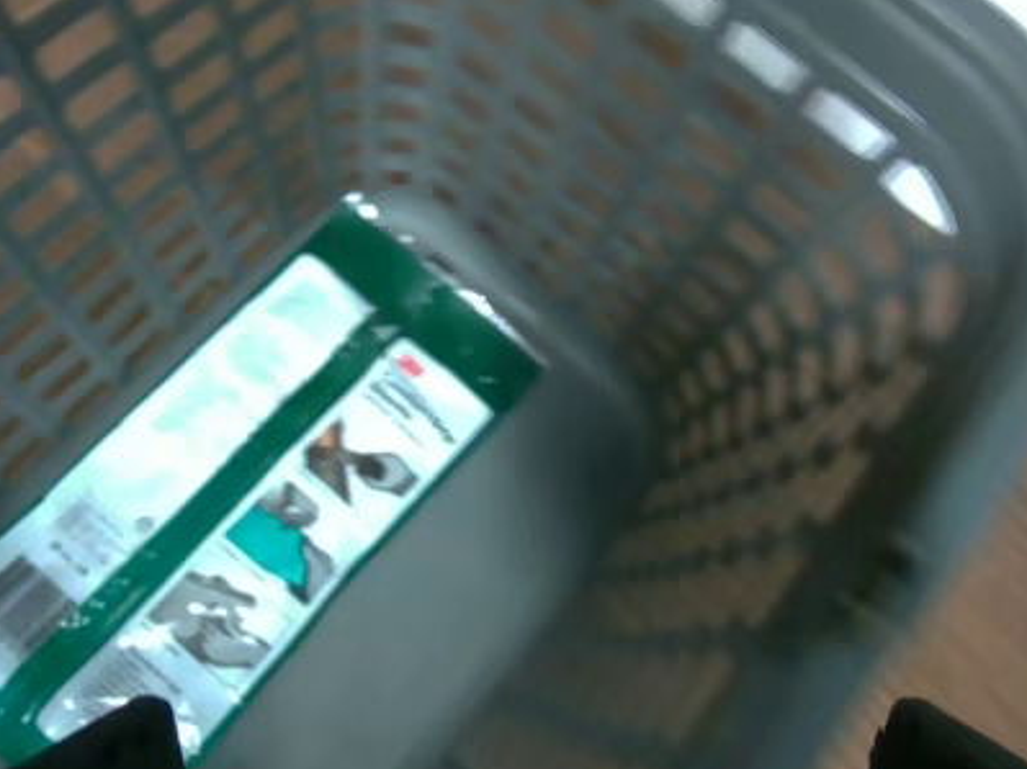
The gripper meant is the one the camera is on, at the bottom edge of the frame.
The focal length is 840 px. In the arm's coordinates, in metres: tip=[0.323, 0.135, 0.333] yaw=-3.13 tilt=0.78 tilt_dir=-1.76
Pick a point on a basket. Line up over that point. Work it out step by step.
Basket: at (758, 186)
Going straight down, the gripper lands at: (387, 716)
Gap right in the image ≈ 0.119 m
Gap up in the image ≈ 0.191 m
Image right, in the arm's axes = (cos(yaw), sin(yaw)) = (cos(-3.13), sin(-3.13)) = (-1.000, -0.012)
Image up, in the arm's axes = (-sin(yaw), cos(yaw)) = (0.012, -1.000)
Move = gap right × image right + gap up × image up = 0.119 × (-1.000, -0.012) + 0.191 × (0.012, -1.000) = (-0.117, -0.192) m
Goal = tip + move = (0.323, 0.135) + (-0.117, -0.192) = (0.206, -0.057) m
Distance to move = √((-0.117)² + (-0.192)²) = 0.225 m
Lined up before moving (within 0.02 m)? 0.225 ≥ 0.02, so no
